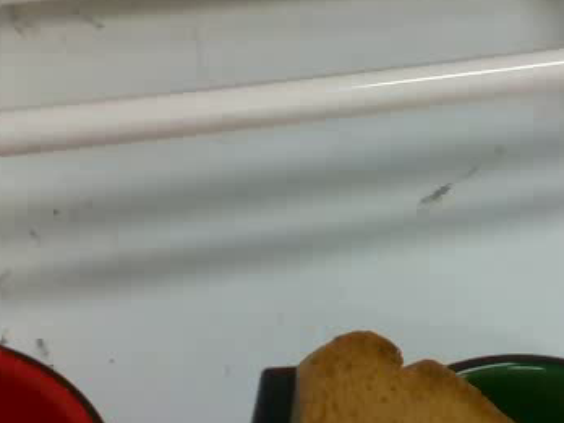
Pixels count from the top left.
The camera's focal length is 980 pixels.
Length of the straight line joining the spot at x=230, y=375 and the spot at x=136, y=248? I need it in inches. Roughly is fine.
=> My estimate is 3 inches.
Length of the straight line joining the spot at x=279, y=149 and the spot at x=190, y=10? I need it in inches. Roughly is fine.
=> My estimate is 5 inches.
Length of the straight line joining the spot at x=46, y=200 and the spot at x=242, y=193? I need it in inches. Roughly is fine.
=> My estimate is 4 inches.
